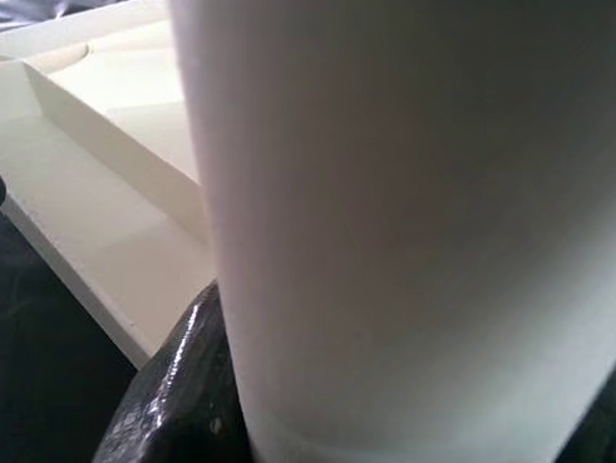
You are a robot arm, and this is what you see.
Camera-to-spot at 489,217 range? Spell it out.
Two inches.
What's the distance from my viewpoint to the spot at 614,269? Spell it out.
Two inches.
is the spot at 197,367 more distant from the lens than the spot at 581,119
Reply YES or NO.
YES.
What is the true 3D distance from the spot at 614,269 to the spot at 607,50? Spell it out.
One inch.
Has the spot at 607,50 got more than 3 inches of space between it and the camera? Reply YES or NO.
NO.
